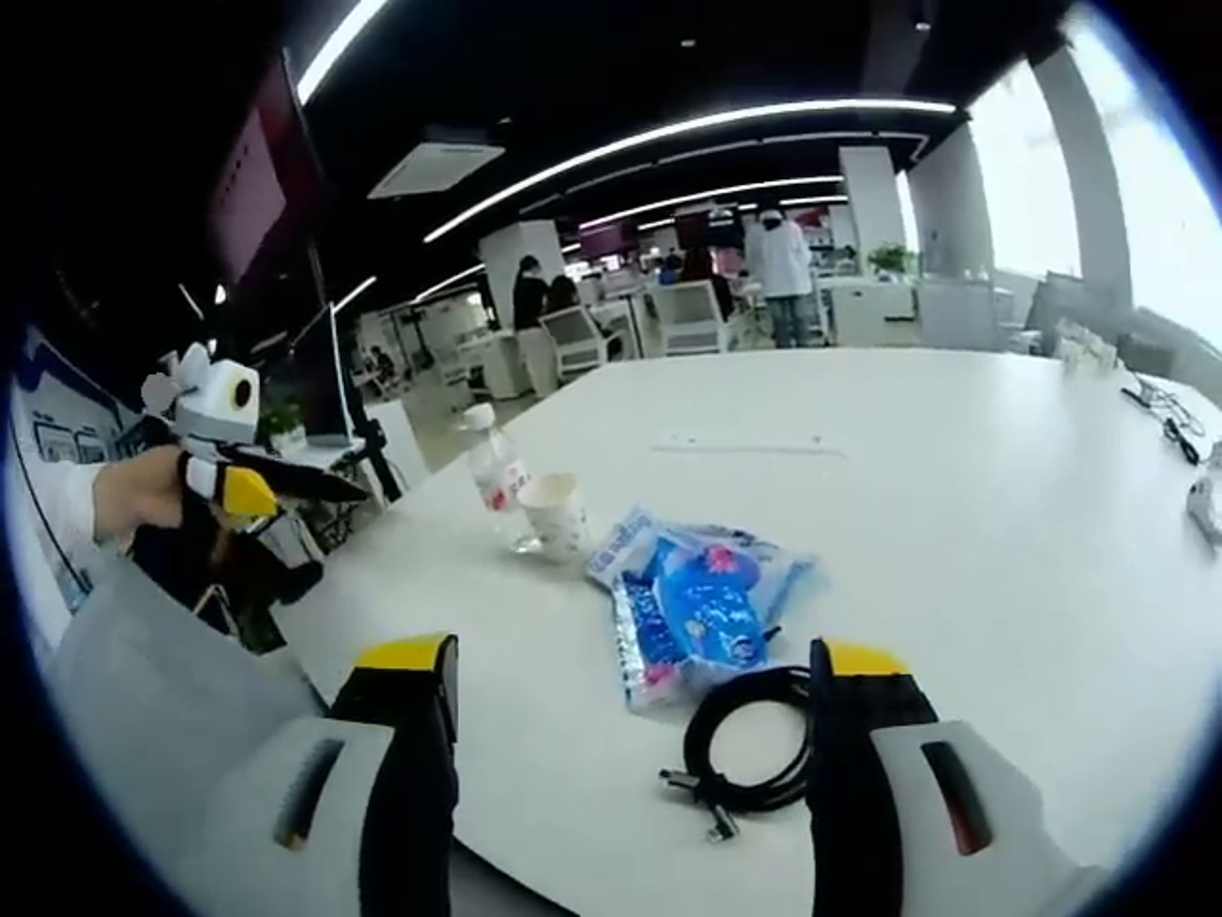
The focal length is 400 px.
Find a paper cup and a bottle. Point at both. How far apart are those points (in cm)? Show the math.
Paper cup: at (548, 497), depth ≈ 42.3 cm
Bottle: at (493, 463), depth ≈ 41.4 cm
Offset across the image ≈ 7.0 cm
Depth offset = 42.3 - 41.4 = 0.9 cm
Distance = √(offset across the image² + depth offset²) = √(7.0² + 0.9²) = 7.1 cm
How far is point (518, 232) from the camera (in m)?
5.036
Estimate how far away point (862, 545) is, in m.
0.340
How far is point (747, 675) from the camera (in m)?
0.236
